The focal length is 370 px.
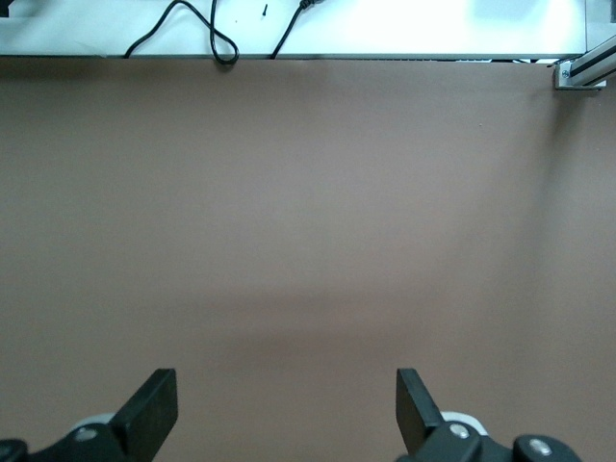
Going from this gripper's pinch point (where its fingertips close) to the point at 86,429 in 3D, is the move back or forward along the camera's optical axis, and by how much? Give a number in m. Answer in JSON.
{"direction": "back", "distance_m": 0.059}

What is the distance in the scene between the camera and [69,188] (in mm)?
567

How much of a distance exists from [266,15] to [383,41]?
0.624 feet

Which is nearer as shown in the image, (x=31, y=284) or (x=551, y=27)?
(x=31, y=284)

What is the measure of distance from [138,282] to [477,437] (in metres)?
0.566

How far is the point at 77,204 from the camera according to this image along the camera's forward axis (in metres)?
0.568

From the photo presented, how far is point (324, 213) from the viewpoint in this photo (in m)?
0.585

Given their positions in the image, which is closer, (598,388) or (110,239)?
(110,239)

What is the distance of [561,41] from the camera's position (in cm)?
60.6

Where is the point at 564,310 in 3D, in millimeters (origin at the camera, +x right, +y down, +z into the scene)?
(414, 123, 604)

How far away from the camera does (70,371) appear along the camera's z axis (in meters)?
0.568

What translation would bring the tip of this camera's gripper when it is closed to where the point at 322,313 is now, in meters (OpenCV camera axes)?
(0.029, 0.060, 0.421)

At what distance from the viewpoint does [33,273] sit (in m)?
0.565

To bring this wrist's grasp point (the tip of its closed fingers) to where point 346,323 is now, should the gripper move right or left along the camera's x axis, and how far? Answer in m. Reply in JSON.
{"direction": "right", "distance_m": 0.065}

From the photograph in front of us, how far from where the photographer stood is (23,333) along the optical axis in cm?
56.5

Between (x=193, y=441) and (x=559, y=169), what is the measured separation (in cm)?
72.8

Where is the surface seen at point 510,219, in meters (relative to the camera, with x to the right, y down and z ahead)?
(0.323, -0.025, 0.599)

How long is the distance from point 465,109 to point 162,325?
58.8 centimetres

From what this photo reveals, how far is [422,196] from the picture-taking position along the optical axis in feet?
1.944

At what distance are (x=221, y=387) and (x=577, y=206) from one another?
64.2 cm

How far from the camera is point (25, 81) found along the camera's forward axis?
56.5 centimetres

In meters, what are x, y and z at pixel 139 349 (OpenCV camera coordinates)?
(-0.266, 0.177, 0.573)

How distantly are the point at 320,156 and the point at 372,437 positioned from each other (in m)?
0.453

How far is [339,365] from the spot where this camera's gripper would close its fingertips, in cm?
44.9

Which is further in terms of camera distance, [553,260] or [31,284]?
[553,260]
